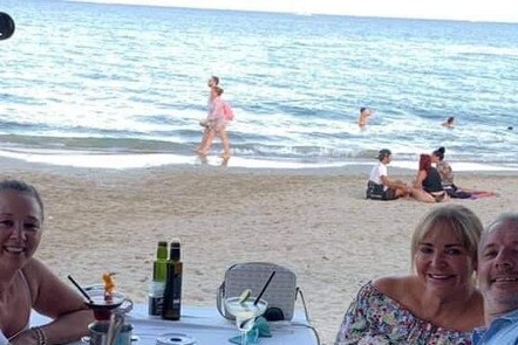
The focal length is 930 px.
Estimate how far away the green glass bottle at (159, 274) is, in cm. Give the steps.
Edge pixels: (162, 240), (153, 316)
True size ≈ 21.5 cm
Apparent size = sqrt((162 - 153)^2 + (316 - 240)^2) = 77 px
Depth = focal length * true size / apparent size = 930 * 21.5 / 77 = 259.7 cm
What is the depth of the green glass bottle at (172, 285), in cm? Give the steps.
Edge pixels: (175, 240), (170, 320)
True size ≈ 22.2 cm
Apparent size = sqrt((175 - 170)^2 + (320 - 240)^2) = 80 px
Depth = focal length * true size / apparent size = 930 * 22.2 / 80 = 258.1 cm
